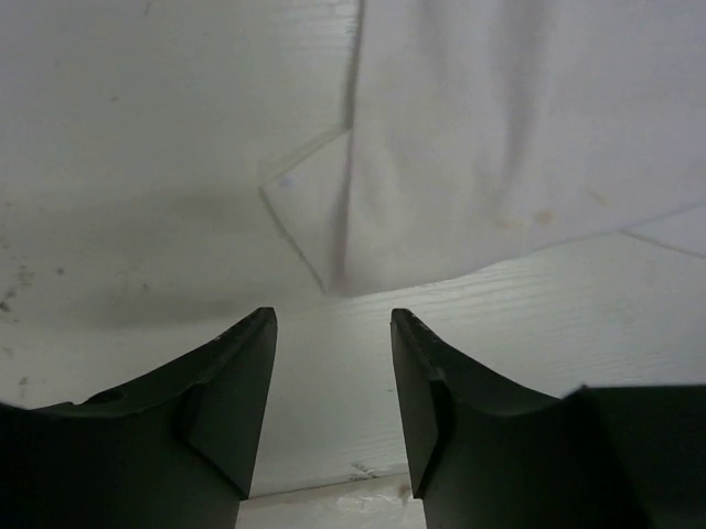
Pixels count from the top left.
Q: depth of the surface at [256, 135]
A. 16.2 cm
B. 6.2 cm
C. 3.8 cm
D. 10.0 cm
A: A
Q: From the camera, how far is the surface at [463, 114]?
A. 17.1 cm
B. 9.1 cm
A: A
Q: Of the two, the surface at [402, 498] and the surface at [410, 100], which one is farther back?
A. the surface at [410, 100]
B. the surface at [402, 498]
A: B
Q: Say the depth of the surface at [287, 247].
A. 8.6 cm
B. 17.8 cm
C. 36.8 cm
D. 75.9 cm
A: B
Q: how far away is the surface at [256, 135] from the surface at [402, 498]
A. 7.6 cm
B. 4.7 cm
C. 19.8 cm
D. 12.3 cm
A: C
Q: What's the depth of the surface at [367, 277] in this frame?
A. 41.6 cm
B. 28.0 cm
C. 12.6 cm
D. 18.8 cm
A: D
